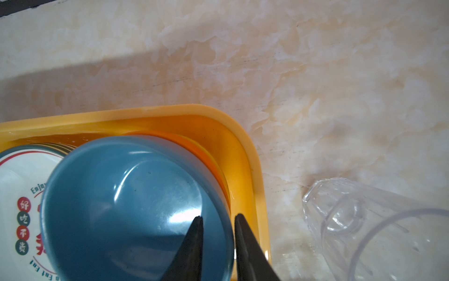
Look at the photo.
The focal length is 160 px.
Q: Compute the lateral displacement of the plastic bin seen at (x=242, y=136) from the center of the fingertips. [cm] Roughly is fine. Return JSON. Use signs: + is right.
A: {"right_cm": 2}
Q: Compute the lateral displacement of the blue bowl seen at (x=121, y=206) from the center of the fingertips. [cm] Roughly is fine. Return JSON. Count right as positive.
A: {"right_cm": -8}
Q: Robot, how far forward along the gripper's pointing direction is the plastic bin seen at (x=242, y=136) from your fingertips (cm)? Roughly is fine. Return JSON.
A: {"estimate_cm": 4}
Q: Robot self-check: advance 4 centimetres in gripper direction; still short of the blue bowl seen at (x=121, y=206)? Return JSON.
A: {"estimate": false}
